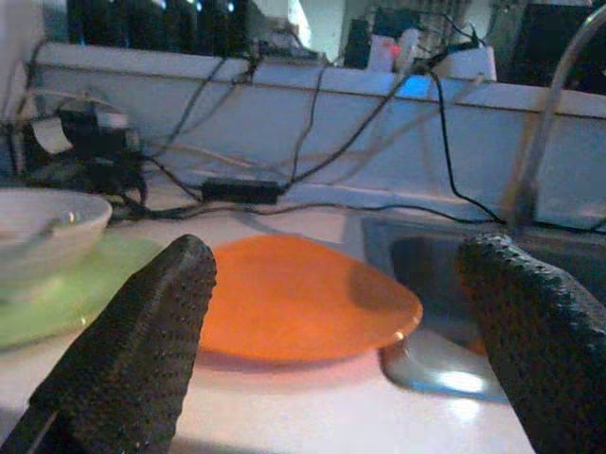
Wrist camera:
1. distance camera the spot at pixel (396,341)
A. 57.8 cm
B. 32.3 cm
B. 32.3 cm
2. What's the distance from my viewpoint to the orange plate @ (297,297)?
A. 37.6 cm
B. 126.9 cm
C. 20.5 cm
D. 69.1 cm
A. 37.6 cm
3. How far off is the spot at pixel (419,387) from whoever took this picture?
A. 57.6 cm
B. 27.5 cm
B. 27.5 cm
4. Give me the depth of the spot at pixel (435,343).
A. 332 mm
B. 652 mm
A. 332 mm
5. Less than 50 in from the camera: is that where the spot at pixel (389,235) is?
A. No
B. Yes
B. Yes
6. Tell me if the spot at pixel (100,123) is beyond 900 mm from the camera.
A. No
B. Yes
A. No
